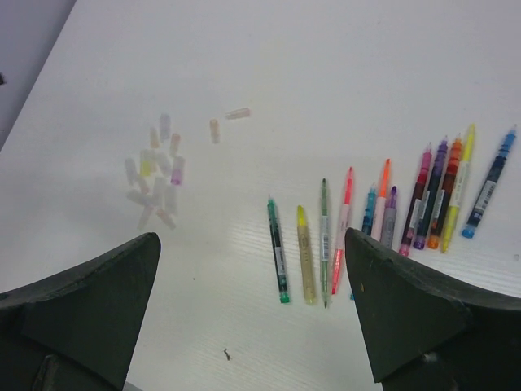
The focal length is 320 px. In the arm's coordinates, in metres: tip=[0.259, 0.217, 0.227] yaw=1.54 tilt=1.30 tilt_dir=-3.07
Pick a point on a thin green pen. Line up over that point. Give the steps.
Thin green pen: at (324, 223)
Going straight down, the gripper lands at: (329, 291)
Error right in the picture ≈ 0.001 m
Error up in the picture ≈ 0.070 m
Picture right, in the arm's axes = (cos(yaw), sin(yaw)) = (cos(1.54), sin(1.54)) = (0.031, 1.000)
Picture up, in the arm's axes = (-sin(yaw), cos(yaw)) = (-1.000, 0.031)
Move = error right * picture right + error up * picture up = 0.001 * (0.031, 1.000) + 0.070 * (-1.000, 0.031) = (-0.070, 0.003) m
Goal = tip + move = (0.259, 0.217) + (-0.070, 0.003) = (0.189, 0.220) m
Length of the move = sqrt((-0.070)^2 + 0.003^2) = 0.070 m
Lined up before moving (within 0.02 m)? 0.070 >= 0.02, so no
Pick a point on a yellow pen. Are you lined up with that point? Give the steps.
Yellow pen: at (461, 175)
Going straight down, the gripper lands at: (329, 291)
Error right in the picture ≈ 0.140 m
Error up in the picture ≈ 0.101 m
Picture right, in the arm's axes = (cos(yaw), sin(yaw)) = (cos(1.54), sin(1.54)) = (0.031, 1.000)
Picture up, in the arm's axes = (-sin(yaw), cos(yaw)) = (-1.000, 0.031)
Move = error right * picture right + error up * picture up = 0.140 * (0.031, 1.000) + 0.101 * (-1.000, 0.031) = (-0.097, 0.143) m
Goal = tip + move = (0.259, 0.217) + (-0.097, 0.143) = (0.162, 0.360) m
Length of the move = sqrt((-0.097)^2 + 0.143^2) = 0.173 m
Lined up (within 0.02 m)? 0.173 >= 0.02, so no
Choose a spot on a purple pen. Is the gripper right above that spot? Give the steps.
Purple pen: at (424, 223)
Going straight down, the gripper lands at: (329, 291)
Error right in the picture ≈ 0.097 m
Error up in the picture ≈ 0.057 m
Picture right, in the arm's axes = (cos(yaw), sin(yaw)) = (cos(1.54), sin(1.54)) = (0.031, 1.000)
Picture up, in the arm's axes = (-sin(yaw), cos(yaw)) = (-1.000, 0.031)
Move = error right * picture right + error up * picture up = 0.097 * (0.031, 1.000) + 0.057 * (-1.000, 0.031) = (-0.054, 0.099) m
Goal = tip + move = (0.259, 0.217) + (-0.054, 0.099) = (0.205, 0.316) m
Length of the move = sqrt((-0.054)^2 + 0.099^2) = 0.113 m
Lined up (within 0.02 m)? 0.113 >= 0.02, so no
